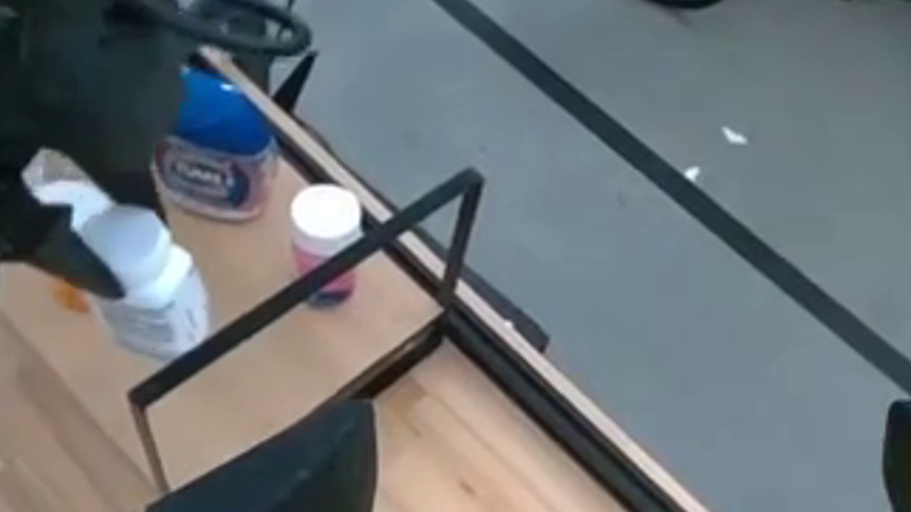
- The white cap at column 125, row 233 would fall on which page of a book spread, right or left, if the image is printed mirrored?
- right
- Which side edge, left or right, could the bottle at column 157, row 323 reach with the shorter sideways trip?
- left
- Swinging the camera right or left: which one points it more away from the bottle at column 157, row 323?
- right
